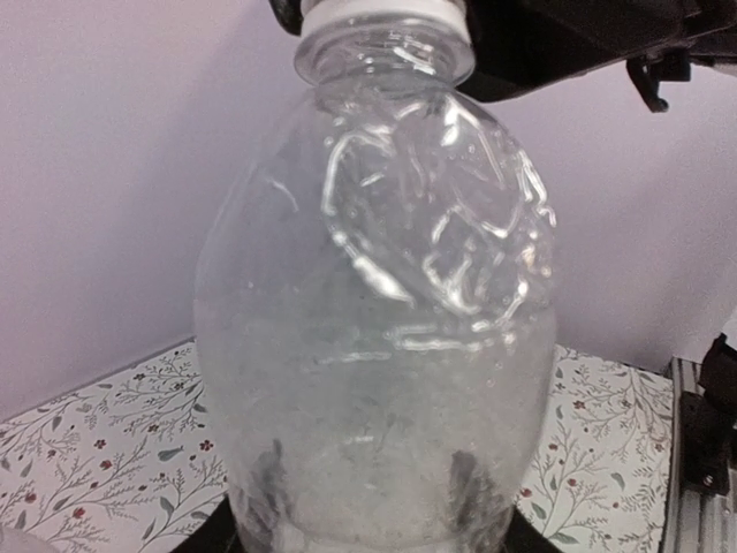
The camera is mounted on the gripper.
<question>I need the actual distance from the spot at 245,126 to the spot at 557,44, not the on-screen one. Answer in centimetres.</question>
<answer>Straight line: 64.1 cm.</answer>
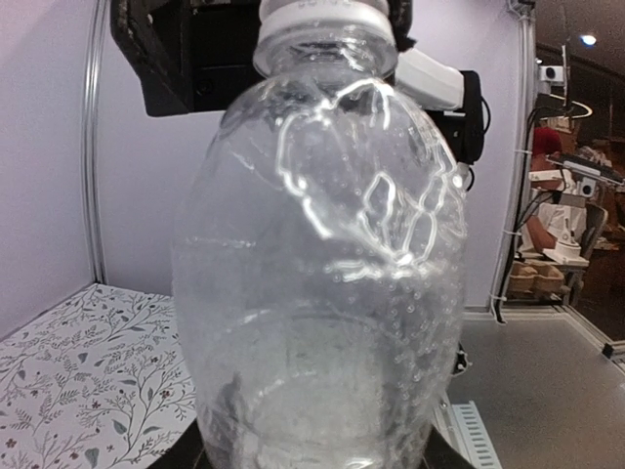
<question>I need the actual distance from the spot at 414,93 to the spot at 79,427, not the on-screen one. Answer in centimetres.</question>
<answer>Straight line: 58.0 cm.</answer>
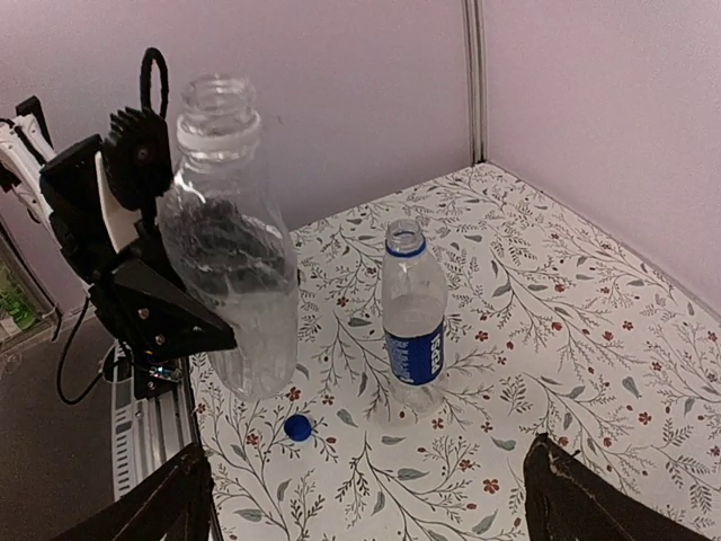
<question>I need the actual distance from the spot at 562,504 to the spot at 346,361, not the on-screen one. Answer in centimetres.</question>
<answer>Straight line: 42.0 cm.</answer>
